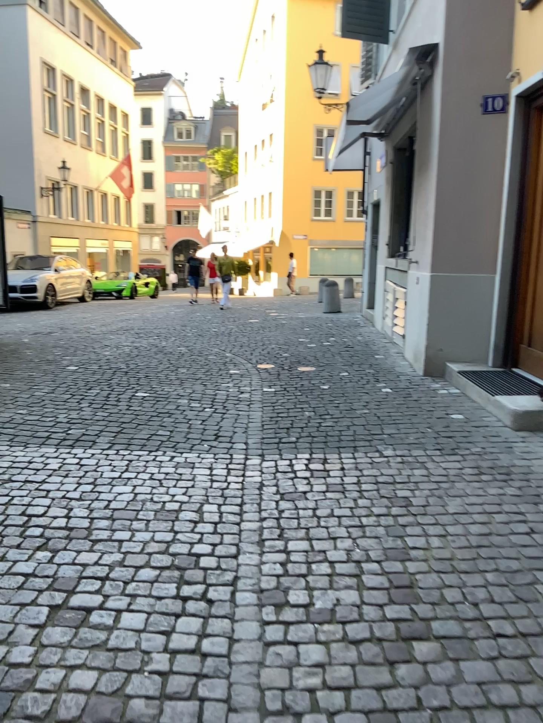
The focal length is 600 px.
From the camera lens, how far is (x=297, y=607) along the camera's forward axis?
84.5 inches

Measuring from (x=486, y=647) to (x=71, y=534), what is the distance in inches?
67.6

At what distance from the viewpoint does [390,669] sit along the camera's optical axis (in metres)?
1.82

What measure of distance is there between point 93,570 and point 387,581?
1132 millimetres

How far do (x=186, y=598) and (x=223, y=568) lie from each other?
26cm

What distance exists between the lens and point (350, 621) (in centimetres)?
205

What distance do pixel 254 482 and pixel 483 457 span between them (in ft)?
4.54

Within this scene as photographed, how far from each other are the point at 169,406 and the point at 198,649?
9.61 feet

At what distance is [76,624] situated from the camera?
200cm

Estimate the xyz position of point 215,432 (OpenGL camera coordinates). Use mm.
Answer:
(-386, -547, -4184)

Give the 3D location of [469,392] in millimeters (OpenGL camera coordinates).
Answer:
(1643, -322, -4961)

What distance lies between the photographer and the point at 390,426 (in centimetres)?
425

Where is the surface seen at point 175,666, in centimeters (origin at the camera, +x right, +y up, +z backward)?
(-29, -95, -183)

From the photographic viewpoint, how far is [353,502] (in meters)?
3.02

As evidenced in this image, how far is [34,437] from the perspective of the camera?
3.89m

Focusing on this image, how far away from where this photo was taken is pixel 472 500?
9.84 ft

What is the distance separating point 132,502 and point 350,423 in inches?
73.6

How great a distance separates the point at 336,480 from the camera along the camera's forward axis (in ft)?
10.9
